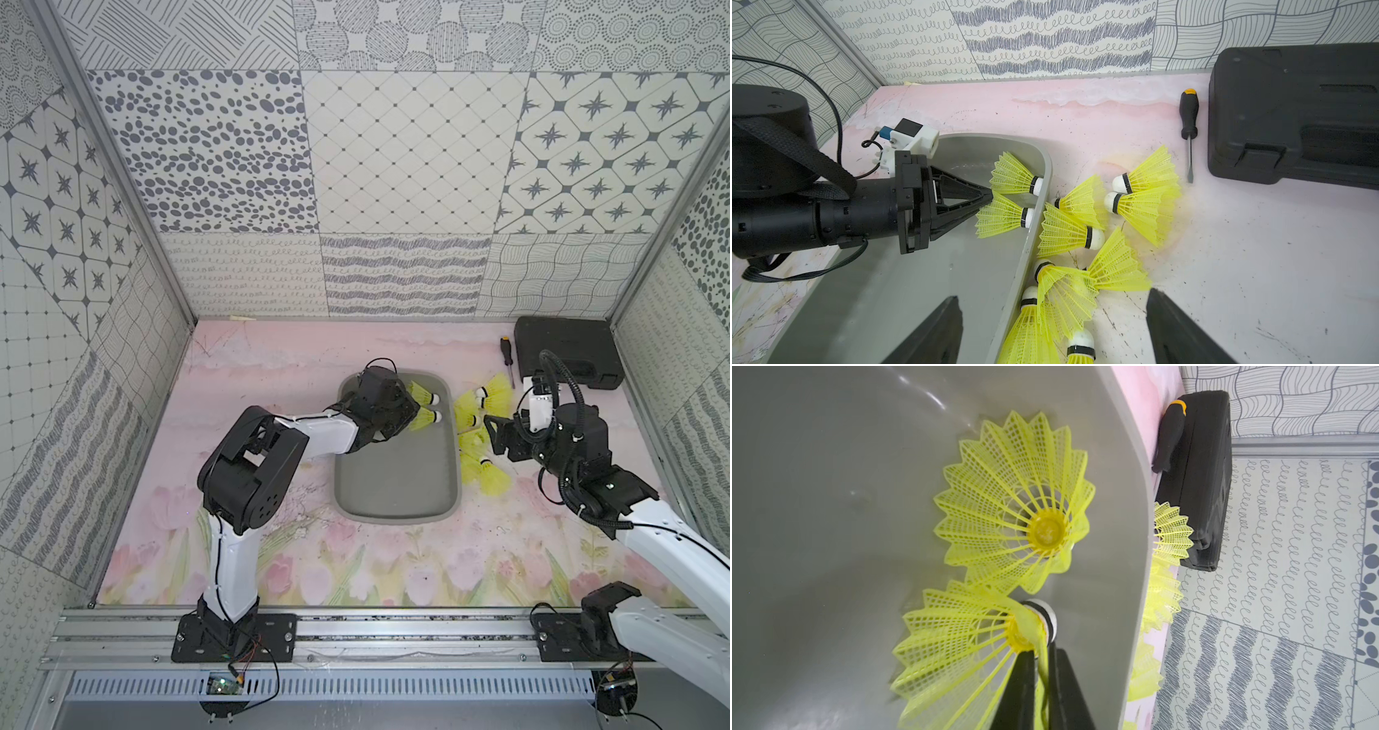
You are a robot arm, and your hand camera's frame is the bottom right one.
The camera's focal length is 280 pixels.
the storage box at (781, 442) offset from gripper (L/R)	left 0.068 metres
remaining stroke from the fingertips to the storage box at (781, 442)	0.010 metres
